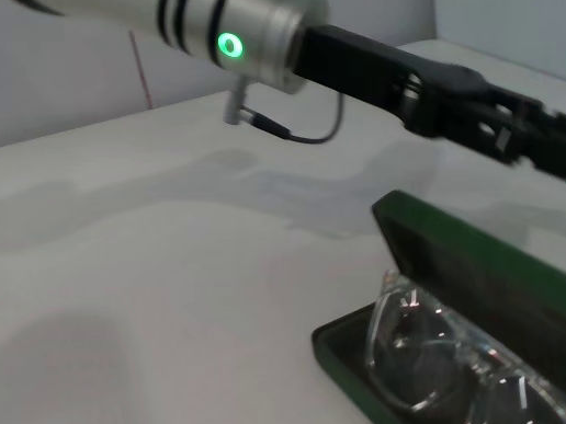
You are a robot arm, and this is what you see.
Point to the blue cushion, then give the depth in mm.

Not in frame.

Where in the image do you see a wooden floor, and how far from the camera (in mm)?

No wooden floor in view.

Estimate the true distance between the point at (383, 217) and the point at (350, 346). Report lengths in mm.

Approx. 66 millimeters.

